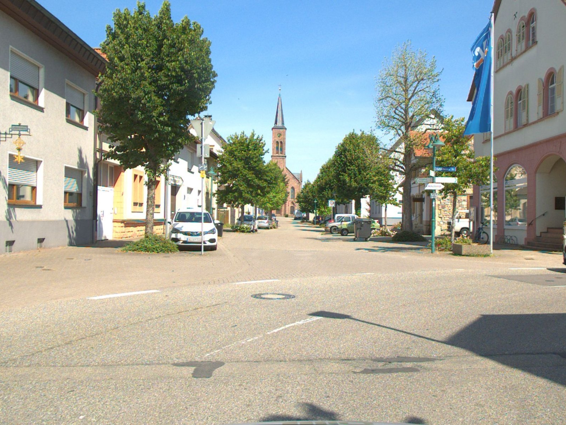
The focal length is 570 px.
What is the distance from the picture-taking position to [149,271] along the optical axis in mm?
13709

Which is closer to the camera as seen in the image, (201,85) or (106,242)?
(201,85)

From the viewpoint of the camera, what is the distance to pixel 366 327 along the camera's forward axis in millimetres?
7410

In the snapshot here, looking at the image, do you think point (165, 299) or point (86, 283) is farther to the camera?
point (86, 283)

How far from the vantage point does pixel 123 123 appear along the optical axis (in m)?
18.8

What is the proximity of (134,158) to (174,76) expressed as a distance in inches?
121

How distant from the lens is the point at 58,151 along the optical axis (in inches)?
796

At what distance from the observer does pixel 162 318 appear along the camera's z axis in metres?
7.90

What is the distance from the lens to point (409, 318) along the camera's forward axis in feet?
26.6

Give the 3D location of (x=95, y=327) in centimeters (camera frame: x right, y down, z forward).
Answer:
(-236, 138, 726)

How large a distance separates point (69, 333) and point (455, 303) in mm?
6014

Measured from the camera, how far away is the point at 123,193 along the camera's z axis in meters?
28.1

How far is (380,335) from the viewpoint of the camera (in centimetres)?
701

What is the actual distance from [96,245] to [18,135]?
249 inches

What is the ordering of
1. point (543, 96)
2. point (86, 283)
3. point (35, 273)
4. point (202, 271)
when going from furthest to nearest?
1. point (543, 96)
2. point (202, 271)
3. point (35, 273)
4. point (86, 283)

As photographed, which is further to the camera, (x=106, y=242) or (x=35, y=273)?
(x=106, y=242)

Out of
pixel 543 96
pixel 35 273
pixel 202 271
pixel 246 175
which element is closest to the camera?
pixel 35 273

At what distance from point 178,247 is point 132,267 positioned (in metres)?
5.86

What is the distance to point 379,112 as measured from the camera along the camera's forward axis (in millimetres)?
33403

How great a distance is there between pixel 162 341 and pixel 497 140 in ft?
92.4

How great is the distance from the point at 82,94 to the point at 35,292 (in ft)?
48.4

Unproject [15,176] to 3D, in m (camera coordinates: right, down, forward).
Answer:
(-8.18, -1.05, 17.64)

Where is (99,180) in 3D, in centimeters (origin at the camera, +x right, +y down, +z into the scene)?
(-820, -137, 2583)
